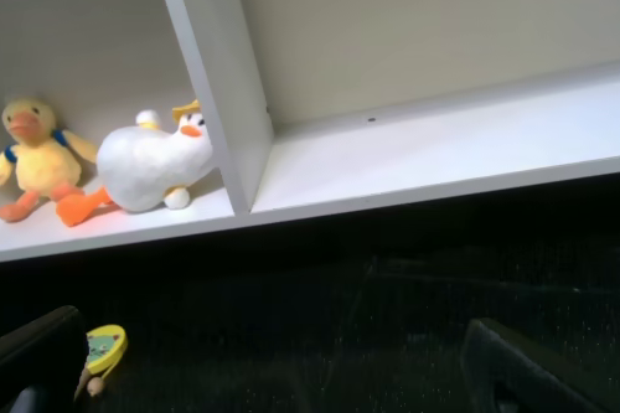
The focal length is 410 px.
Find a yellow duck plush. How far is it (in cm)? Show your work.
Location: (40, 156)
Opposite edges: (31, 210), (54, 113)
Size in pixels = √((54 - 31)² + (210 - 113)²) = 100 px
Real size ≈ 10.9 cm
Distance from the camera = focal length · real size / size in pixels = 410 · 10.9 / 100 = 44.7 cm
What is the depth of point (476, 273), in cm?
32.8
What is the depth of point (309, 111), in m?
0.481
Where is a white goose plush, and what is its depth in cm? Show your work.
Location: (153, 163)
Opposite edges: (124, 127), (140, 211)
Size in pixels = √((140 - 124)² + (211 - 127)²) = 86 px
Real size ≈ 7.5 cm
Distance from the camera = focal length · real size / size in pixels = 410 · 7.5 / 86 = 35.8 cm
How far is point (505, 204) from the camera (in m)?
0.395
